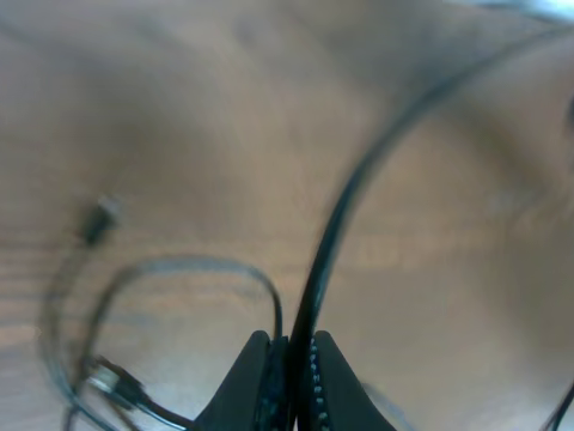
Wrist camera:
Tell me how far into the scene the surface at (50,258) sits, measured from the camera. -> The surface at (50,258) sits about 26.1 cm away.
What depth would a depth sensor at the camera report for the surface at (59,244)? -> Depth: 26.5 cm.
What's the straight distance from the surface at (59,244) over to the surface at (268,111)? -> My estimate is 20.2 cm.
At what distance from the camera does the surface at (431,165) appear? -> That's 41.9 cm.
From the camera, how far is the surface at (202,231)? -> Around 30.5 cm.
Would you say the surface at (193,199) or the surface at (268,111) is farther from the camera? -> The surface at (268,111) is farther.
